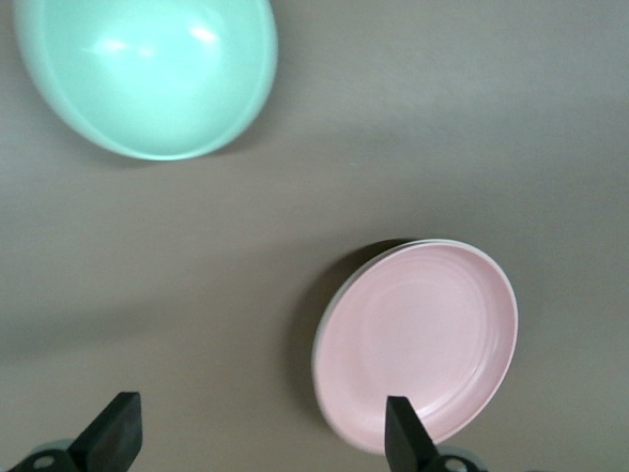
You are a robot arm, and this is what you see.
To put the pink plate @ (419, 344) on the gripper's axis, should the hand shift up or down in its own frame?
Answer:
You'd move down.
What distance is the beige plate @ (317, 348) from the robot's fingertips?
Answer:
Around 0.18 m, I'd say.
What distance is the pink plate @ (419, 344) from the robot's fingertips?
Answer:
Around 0.25 m, I'd say.
